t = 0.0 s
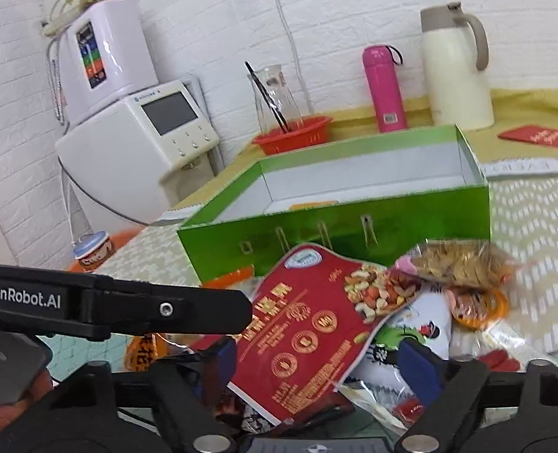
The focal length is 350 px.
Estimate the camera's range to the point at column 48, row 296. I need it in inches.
3.9 inches
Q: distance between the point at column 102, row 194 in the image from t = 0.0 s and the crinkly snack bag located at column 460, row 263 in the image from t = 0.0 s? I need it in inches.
38.2 inches
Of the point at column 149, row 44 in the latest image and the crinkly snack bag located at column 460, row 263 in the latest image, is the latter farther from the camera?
nope
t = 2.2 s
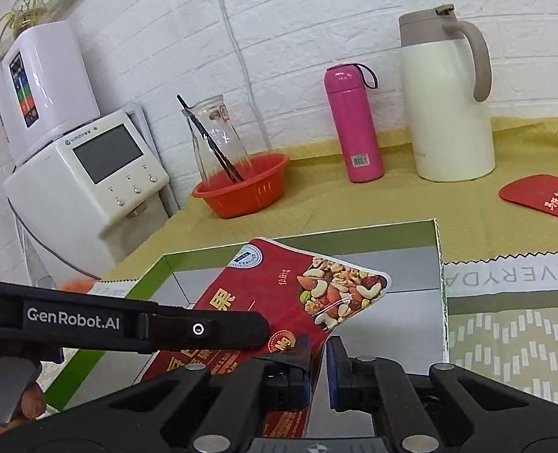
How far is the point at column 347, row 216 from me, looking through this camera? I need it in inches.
18.5 inches
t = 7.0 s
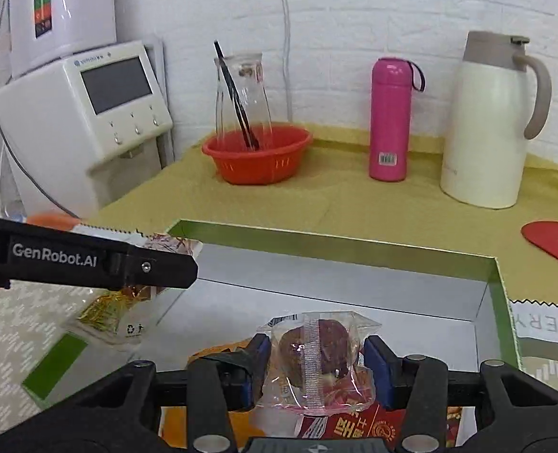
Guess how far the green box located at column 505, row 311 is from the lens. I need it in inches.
7.3 inches
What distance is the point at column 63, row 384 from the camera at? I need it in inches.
7.5 inches
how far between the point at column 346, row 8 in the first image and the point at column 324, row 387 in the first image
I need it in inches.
30.8 inches
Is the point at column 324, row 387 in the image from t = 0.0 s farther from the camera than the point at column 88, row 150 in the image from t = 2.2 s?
nope
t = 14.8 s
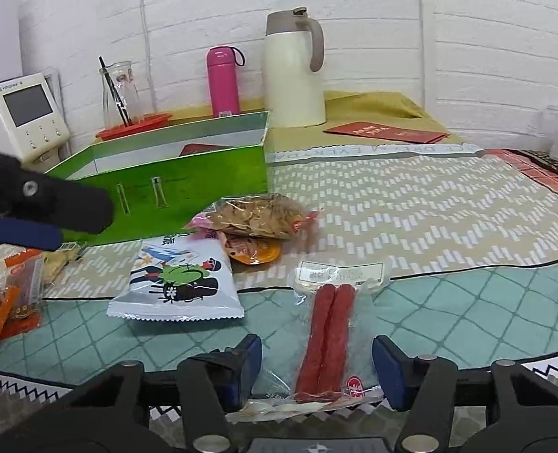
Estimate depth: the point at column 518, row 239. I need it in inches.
8.9 inches
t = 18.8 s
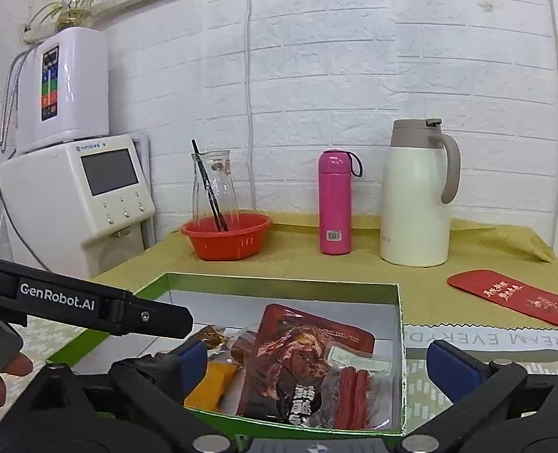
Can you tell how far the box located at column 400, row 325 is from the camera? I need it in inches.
10.6 inches
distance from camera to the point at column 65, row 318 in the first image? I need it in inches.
3.9 inches
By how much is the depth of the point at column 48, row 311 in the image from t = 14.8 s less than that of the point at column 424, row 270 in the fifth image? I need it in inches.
13.1 inches
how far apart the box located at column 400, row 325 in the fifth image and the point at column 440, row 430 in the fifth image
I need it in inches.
9.1 inches
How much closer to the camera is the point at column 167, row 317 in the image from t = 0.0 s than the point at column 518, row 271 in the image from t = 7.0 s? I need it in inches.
7.7 inches
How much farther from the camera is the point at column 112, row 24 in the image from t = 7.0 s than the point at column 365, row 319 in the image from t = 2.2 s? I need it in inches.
13.0 inches
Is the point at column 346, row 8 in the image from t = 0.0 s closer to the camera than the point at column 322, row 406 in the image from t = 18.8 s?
nope
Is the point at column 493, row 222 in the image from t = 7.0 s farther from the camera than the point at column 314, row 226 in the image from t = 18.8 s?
nope
